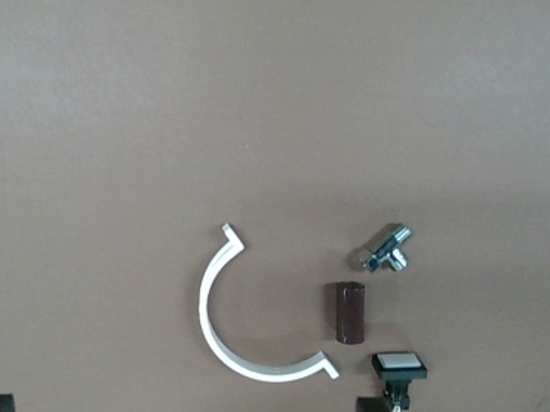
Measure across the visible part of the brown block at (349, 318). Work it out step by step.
True size ~ 6.6 cm
Opposite edges: (349, 282), (349, 344)
Size in the image = 344 - 282 = 62 px
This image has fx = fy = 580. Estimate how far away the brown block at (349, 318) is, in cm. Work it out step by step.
Depth = focal length * true size / size in the image = 580 * 6.6 / 62 = 61.7 cm
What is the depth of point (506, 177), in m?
0.604
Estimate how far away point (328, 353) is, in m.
0.625
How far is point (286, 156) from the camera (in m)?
0.594
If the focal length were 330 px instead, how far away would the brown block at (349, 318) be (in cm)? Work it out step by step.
Depth = focal length * true size / size in the image = 330 * 6.6 / 62 = 35.1 cm
